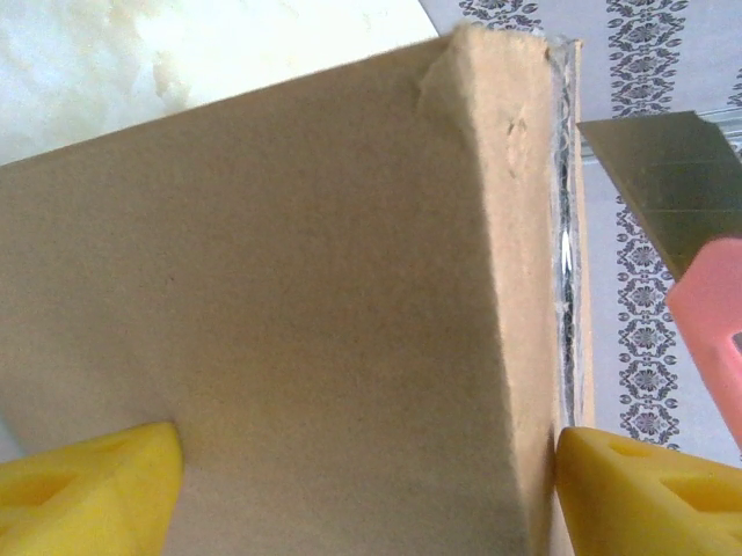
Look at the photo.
are the fingers sitting to the right of the cardboard box @ (297, 271)? Write 1 for yes and 0 for no.
=> 1
With the cardboard box @ (297, 271) as reference, answer right or left: where is the pink handle @ (704, 301) in the image?
=> right
